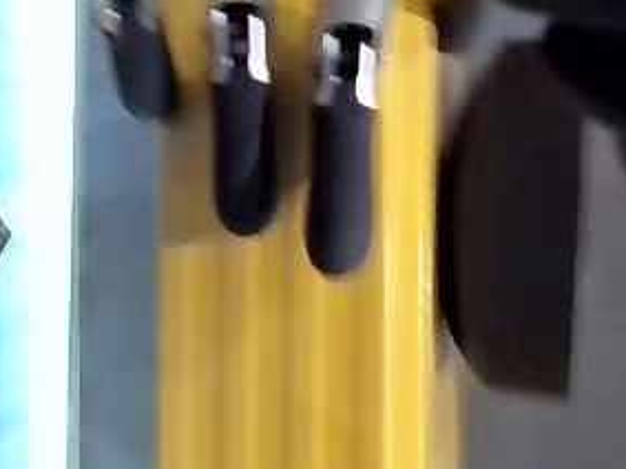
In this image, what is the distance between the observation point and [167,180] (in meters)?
0.152

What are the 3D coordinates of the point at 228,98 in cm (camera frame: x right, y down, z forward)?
(-1.4, -2.3, 11.4)

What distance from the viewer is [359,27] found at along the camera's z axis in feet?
0.348

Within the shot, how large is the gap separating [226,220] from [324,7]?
0.041m

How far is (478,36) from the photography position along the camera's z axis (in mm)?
209

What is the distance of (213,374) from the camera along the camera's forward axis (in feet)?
0.445

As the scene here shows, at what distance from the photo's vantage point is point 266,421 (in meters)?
0.134

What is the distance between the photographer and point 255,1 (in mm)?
110

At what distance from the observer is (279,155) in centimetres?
12.4

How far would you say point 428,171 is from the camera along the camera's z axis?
0.164 meters

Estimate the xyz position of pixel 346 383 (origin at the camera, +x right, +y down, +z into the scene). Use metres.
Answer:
(0.006, 0.027, 0.131)

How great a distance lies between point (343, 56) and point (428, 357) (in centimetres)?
6.8

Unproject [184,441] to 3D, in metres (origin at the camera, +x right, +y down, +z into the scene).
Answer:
(-0.026, 0.040, 0.139)

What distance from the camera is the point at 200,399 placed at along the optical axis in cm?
13.7
